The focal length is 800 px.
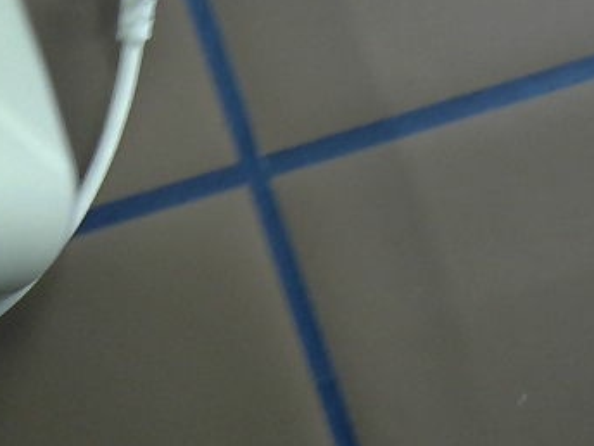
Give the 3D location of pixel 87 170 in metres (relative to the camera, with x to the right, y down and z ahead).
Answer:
(-0.086, -0.022, 0.341)

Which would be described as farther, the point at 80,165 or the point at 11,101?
the point at 80,165

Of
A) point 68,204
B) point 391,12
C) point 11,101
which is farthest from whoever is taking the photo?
point 391,12

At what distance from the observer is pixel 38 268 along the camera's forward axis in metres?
0.30

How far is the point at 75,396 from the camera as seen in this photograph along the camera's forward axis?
1.126 feet

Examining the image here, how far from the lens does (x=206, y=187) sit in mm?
340

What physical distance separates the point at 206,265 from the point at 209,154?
0.05 metres

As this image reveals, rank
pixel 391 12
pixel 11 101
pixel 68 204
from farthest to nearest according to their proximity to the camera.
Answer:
1. pixel 391 12
2. pixel 68 204
3. pixel 11 101

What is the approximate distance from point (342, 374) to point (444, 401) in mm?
44

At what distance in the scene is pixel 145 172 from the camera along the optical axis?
34.1cm

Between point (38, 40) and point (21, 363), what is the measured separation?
0.440 ft

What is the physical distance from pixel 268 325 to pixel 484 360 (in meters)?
0.09

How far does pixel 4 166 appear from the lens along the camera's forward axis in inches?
10.14

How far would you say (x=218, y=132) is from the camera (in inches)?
13.34

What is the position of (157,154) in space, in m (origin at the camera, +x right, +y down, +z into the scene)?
(-0.057, -0.028, 0.341)

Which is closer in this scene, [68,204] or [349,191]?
[68,204]

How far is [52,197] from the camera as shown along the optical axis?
297mm

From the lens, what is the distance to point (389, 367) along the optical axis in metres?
0.33

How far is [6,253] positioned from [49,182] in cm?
3.9

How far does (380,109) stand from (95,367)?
0.526 feet

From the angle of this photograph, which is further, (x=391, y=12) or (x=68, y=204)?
(x=391, y=12)

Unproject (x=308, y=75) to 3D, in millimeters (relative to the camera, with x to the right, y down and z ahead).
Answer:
(5, -62, 336)

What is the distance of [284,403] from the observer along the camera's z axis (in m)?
0.34
